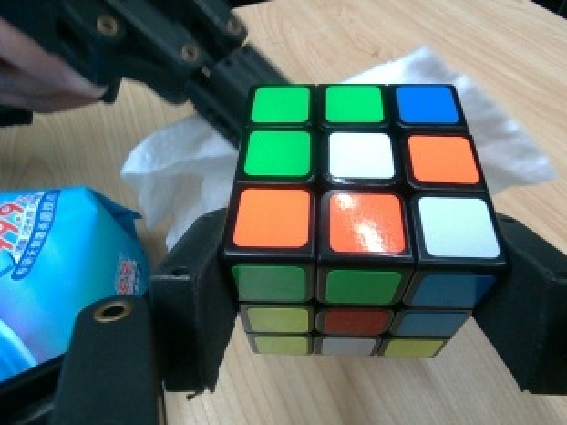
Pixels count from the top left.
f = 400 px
**Question:** Looking at a see-through print of this image from behind, is the blue wet-wipe pack to the right or left of the glossy multicoloured puzzle cube near (x=365, y=259)?
(A) right
(B) left
**Answer:** (A) right

**Question:** If the glossy multicoloured puzzle cube near (x=365, y=259) got shoved toward the blue wet-wipe pack, would it move to the right from the camera's view?
(A) yes
(B) no
**Answer:** (B) no

